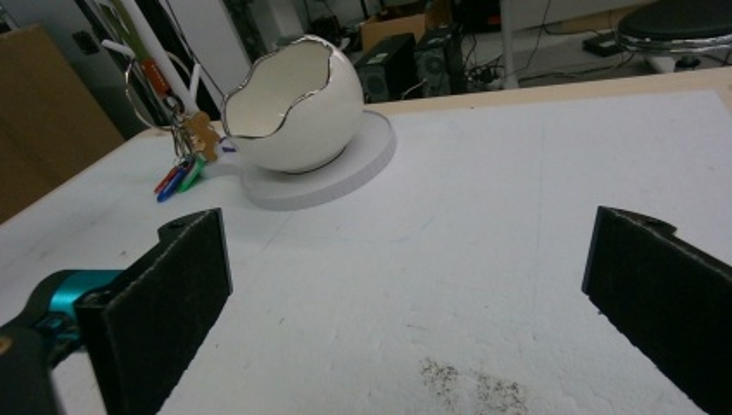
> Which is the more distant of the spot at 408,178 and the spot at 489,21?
spot at 489,21
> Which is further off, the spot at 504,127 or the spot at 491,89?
spot at 491,89
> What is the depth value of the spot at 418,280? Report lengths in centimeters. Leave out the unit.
23.6
